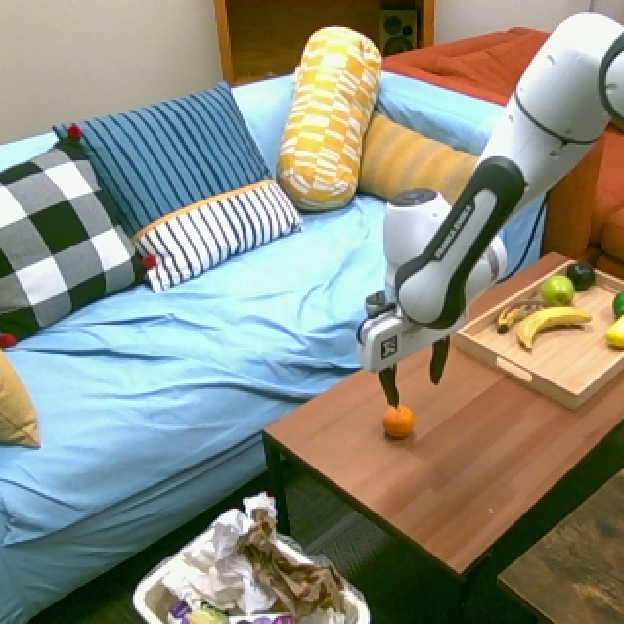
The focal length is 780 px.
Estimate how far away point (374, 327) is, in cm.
111.5
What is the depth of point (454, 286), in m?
0.95
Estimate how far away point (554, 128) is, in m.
0.85
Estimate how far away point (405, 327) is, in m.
1.15
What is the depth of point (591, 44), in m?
0.79
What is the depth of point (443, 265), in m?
0.94
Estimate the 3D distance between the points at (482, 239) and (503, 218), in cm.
3.7
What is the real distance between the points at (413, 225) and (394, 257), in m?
0.06
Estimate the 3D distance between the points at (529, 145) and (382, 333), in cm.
37.2
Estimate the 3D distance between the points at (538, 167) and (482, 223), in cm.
9.0
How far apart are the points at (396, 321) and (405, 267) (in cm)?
15.9
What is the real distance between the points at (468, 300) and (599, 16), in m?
0.36
